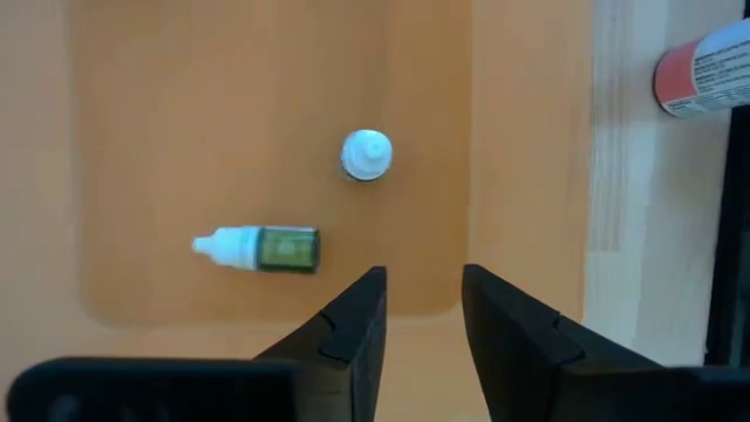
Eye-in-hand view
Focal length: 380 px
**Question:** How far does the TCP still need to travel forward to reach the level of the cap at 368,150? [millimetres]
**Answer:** 29

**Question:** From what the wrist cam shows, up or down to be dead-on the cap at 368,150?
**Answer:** up

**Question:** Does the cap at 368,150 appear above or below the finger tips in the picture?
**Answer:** Above

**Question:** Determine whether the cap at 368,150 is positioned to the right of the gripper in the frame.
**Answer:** No

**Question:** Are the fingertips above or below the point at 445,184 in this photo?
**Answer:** Below

